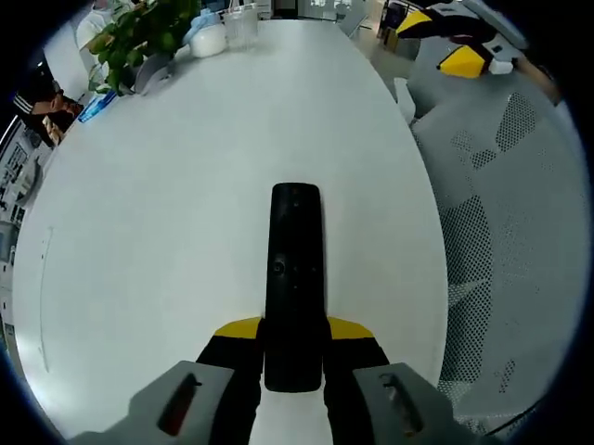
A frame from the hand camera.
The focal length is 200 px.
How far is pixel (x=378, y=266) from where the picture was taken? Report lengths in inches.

5.5

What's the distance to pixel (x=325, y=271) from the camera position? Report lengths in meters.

0.139

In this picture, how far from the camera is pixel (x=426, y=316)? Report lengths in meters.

0.125

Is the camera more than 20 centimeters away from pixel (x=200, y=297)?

no

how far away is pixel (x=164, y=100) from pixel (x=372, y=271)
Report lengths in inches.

15.9

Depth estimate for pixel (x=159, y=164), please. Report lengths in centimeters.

17.3

